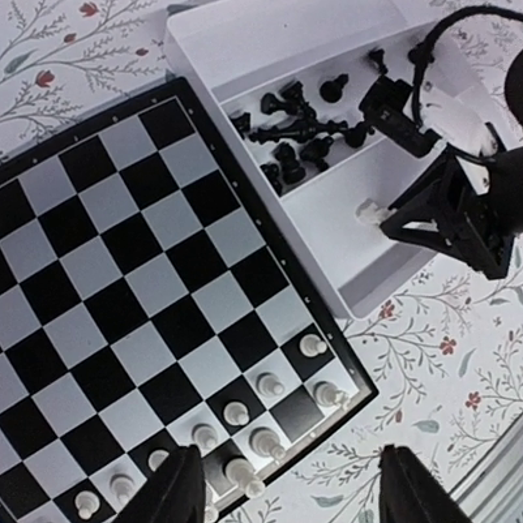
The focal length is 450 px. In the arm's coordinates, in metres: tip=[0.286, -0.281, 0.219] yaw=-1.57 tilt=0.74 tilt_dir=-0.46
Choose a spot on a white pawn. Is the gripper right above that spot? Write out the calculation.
White pawn: pixel (240, 472)
Going straight down, the gripper lands at: (178, 380)
Error right in the picture ≈ 0.038 m
Error up in the picture ≈ -0.062 m
Picture right, in the arm's axes = (cos(yaw), sin(yaw)) = (cos(-1.57), sin(-1.57)) = (0.001, -1.000)
Picture up, in the arm's axes = (-sin(yaw), cos(yaw)) = (1.000, 0.001)
Move = error right × picture right + error up × picture up = 0.038 × (0.001, -1.000) + (-0.062) × (1.000, 0.001) = (-0.062, -0.038) m
Goal = tip + move = (0.286, -0.281) + (-0.062, -0.038) = (0.224, -0.319) m
Distance to move = √((-0.062)² + (-0.038)²) = 0.073 m
Lined up (within 0.02 m)? 0.073 ≥ 0.02, so no
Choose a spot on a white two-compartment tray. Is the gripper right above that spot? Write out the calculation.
White two-compartment tray: pixel (308, 29)
Going straight down, the gripper lands at: (178, 380)
Error right in the picture ≈ 0.098 m
Error up in the picture ≈ 0.299 m
Picture right, in the arm's axes = (cos(yaw), sin(yaw)) = (cos(-1.57), sin(-1.57)) = (0.001, -1.000)
Picture up, in the arm's axes = (-sin(yaw), cos(yaw)) = (1.000, 0.001)
Move = error right × picture right + error up × picture up = 0.098 × (0.001, -1.000) + 0.299 × (1.000, 0.001) = (0.299, -0.098) m
Goal = tip + move = (0.286, -0.281) + (0.299, -0.098) = (0.585, -0.379) m
Distance to move = √(0.299² + (-0.098)²) = 0.315 m
Lined up (within 0.02 m)? 0.315 ≥ 0.02, so no
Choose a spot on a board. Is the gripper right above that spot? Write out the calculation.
Board: pixel (78, 309)
Going straight down, the gripper lands at: (178, 380)
Error right in the picture ≈ -0.066 m
Error up in the picture ≈ 0.042 m
Picture right, in the arm's axes = (cos(yaw), sin(yaw)) = (cos(-1.57), sin(-1.57)) = (0.001, -1.000)
Picture up, in the arm's axes = (-sin(yaw), cos(yaw)) = (1.000, 0.001)
Move = error right × picture right + error up × picture up = -0.066 × (0.001, -1.000) + 0.042 × (1.000, 0.001) = (0.042, 0.066) m
Goal = tip + move = (0.286, -0.281) + (0.042, 0.066) = (0.328, -0.215) m
Distance to move = √(0.042² + 0.066²) = 0.078 m
Lined up (within 0.02 m)? 0.078 ≥ 0.02, so no
